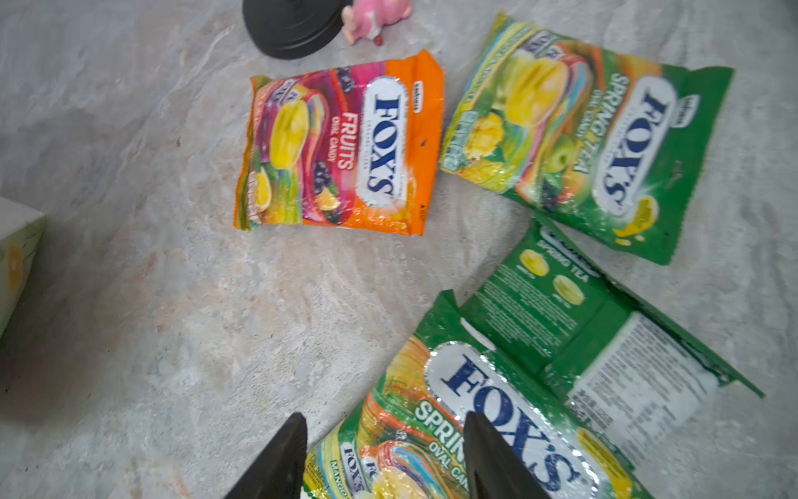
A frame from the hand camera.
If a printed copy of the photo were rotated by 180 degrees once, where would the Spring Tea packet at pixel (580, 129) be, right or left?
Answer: Left.
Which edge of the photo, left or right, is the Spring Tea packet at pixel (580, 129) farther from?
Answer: Left.
